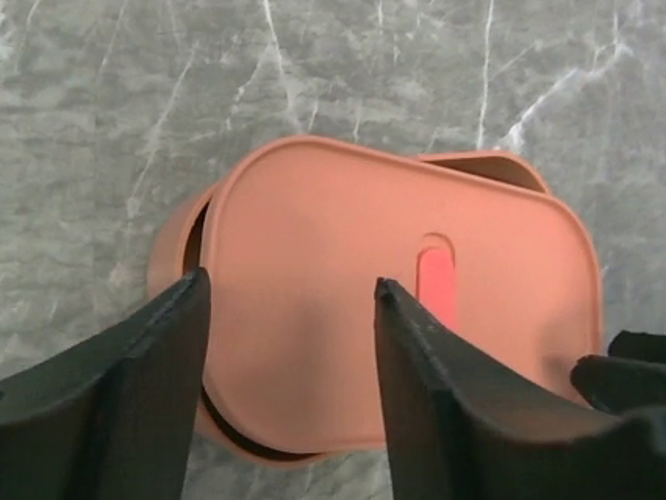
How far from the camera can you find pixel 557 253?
275mm

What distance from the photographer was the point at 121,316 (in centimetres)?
21.9

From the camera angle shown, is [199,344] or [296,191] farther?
[296,191]

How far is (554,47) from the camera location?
37.3cm

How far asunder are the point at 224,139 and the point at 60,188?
6.7 cm

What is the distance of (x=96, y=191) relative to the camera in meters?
0.22

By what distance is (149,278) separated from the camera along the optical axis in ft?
0.72

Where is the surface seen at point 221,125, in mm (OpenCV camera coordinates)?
(-46, -51, 246)

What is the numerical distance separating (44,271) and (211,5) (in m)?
0.13

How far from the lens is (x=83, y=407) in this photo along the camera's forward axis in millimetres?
73

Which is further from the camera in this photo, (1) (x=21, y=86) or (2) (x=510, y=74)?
(2) (x=510, y=74)

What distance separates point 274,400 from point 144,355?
10.0 cm

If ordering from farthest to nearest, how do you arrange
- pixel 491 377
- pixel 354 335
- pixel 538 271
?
pixel 538 271
pixel 354 335
pixel 491 377

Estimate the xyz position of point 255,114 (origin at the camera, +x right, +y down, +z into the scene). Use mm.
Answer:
(-33, -57, 256)

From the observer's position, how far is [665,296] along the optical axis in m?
0.41

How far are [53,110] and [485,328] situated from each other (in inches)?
7.16

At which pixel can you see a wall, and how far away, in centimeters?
(172, 263), 19.3 centimeters

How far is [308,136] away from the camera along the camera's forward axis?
0.670 ft
